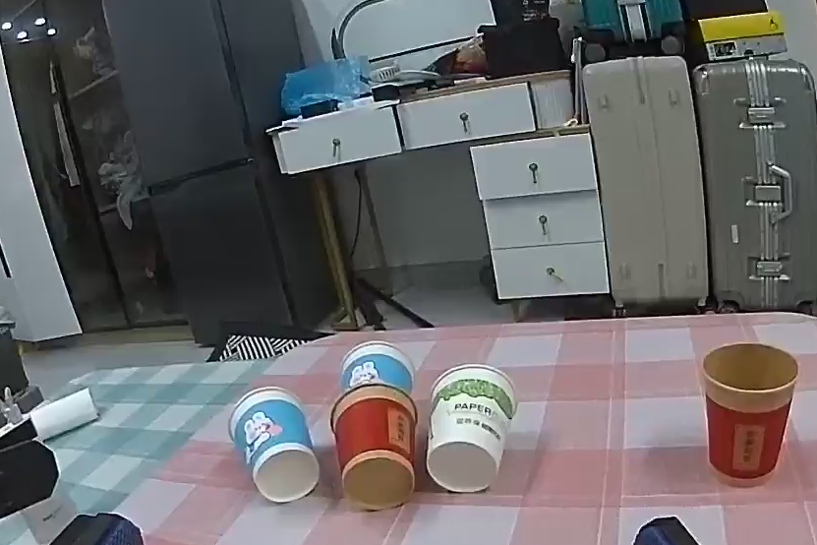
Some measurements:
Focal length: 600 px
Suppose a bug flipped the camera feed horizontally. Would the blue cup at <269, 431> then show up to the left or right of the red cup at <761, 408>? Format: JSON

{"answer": "right"}

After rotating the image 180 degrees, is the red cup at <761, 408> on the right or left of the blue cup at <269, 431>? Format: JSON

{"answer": "left"}

